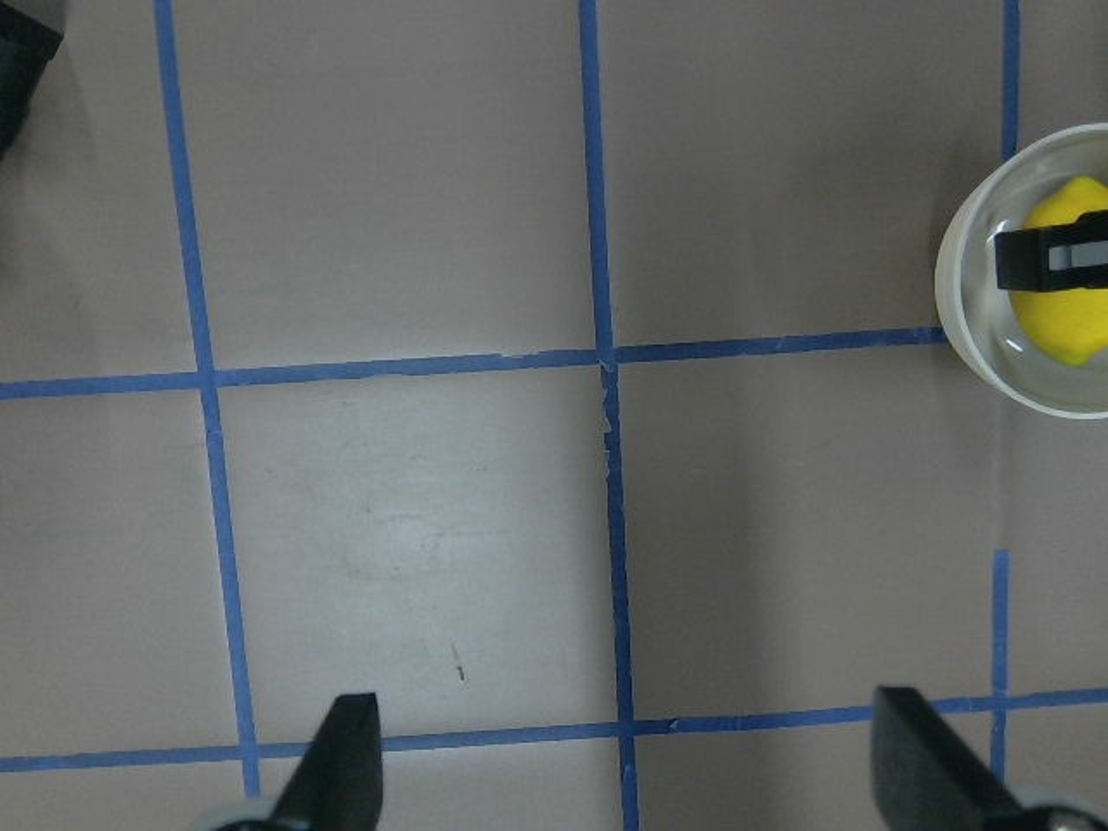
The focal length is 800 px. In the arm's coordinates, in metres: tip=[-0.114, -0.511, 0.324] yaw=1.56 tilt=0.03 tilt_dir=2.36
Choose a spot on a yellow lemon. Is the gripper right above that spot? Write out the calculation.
Yellow lemon: at (1063, 324)
Where the gripper would land: (570, 465)
Error right in the picture ≈ 0.263 m
Error up in the picture ≈ 0.078 m
Picture right, in the arm's axes = (cos(yaw), sin(yaw)) = (cos(1.56), sin(1.56)) = (0.011, 1.000)
Picture up, in the arm's axes = (-sin(yaw), cos(yaw)) = (-1.000, 0.011)
Move = error right × picture right + error up × picture up = 0.263 × (0.011, 1.000) + 0.078 × (-1.000, 0.011) = (-0.075, 0.264) m
New position = tip + move = (-0.114, -0.511) + (-0.075, 0.264) = (-0.189, -0.247) m
Distance to move = √((-0.075)² + 0.264²) = 0.274 m
Lined up (within 0.02 m)? 0.274 ≥ 0.02, so no
